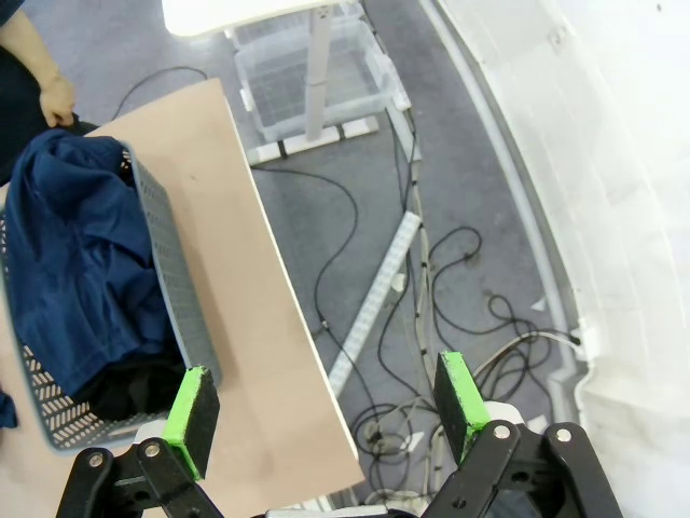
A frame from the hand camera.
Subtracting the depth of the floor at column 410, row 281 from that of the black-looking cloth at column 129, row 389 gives -1.008 meters.
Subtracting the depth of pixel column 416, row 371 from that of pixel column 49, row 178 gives -1.076 meters.
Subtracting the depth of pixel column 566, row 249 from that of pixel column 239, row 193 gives -0.826 meters.
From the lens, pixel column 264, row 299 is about 0.473 meters away.
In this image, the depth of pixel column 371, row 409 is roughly 1.340 meters.
